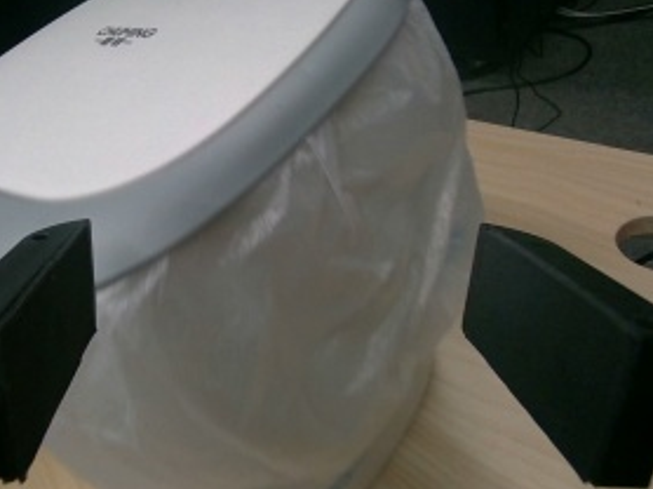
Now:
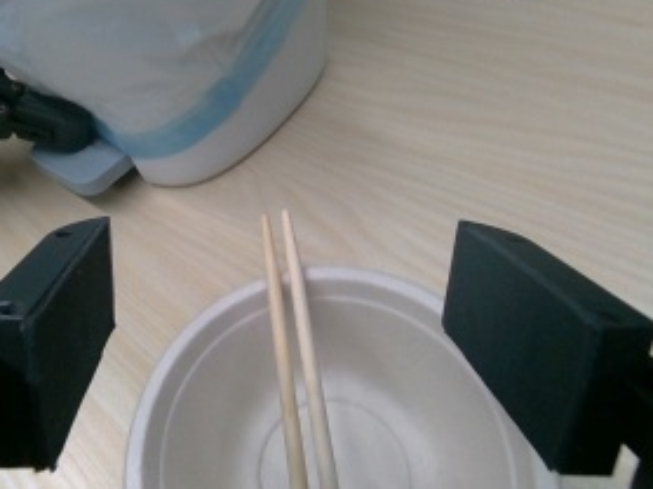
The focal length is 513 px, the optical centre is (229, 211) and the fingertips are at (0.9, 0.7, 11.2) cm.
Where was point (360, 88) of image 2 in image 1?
[474, 398]
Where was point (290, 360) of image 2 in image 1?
out of view
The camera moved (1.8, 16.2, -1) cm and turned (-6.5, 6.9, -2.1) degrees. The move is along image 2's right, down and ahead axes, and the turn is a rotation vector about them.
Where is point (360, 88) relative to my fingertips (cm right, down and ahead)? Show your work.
Match in image 1: (474, 398)
Lens distortion: small
Corrected for the turn = (474, 398) rotated by (6.5, -6.9, 2.1) degrees = (390, 334)
Parallax in y = 334 - 88 = 246 px
Pixels from centre = 334 - 211 = 123 px
Depth = (focal length × move down - pixels from centre × move ahead) / parallax = (513 × 16.2 - 123 × (-1)) / 246 = (8310.6 - (-123)) / 246 = 8433.6 / 246 = 34.3 cm
Right of the camera = (x - centre x) × depth / focal length = (360 - 229) × 34.3 / 513 = 8.8 cm
Down from the camera = (y - centre y) × depth / focal length = (88 - 211) × 34.3 / 513 = -8.2 cm
From the fingertips = (right, down, depth) - fingertips = (8.8, -8.2, 34.3) - (0.9, 0.7, 11.2) = (7.9, -8.9, 23.1) cm
Between the fingers? no
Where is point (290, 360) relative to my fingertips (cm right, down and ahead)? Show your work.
Match in image 1: out of view, so can't triangulate
Depth by eye ≈ 18.2 cm
Right of the camera = (x - centre x) × depth / focal length = (290 - 229) × 18.2 / 513 = 2.2 cm
Down from the camera = (y - centre y) × depth / focal length = (360 - 211) × 18.2 / 513 = 5.3 cm
From the fingertips = (right, down, depth) - fingertips = (2.2, 5.3, 18.2) - (0.9, 0.7, 11.2) = (1.3, 4.6, 7.0) cm
Between the fingers? no
